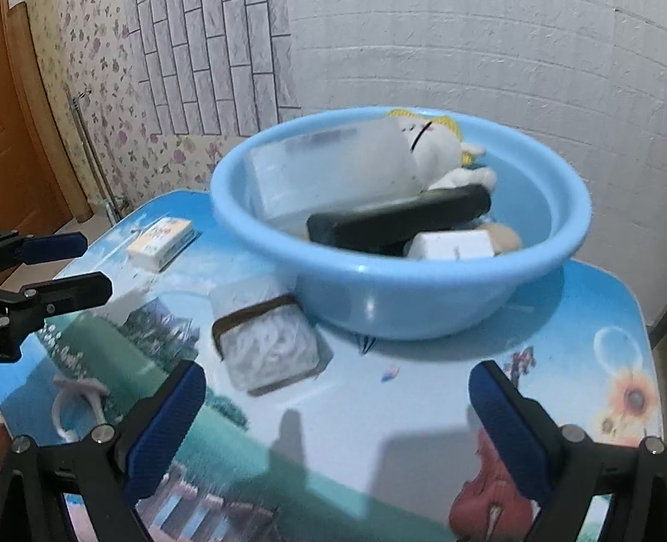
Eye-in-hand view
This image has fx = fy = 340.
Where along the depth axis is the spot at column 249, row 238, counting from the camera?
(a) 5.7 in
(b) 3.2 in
(a) 5.7 in

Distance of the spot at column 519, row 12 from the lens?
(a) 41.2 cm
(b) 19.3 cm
(a) 41.2 cm

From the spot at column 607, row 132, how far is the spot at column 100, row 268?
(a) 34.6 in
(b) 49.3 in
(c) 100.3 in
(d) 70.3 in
(a) 34.6 in

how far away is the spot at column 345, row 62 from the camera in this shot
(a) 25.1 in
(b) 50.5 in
(a) 25.1 in

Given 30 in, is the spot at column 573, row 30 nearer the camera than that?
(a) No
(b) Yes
(b) Yes

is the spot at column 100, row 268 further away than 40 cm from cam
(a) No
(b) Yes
(a) No

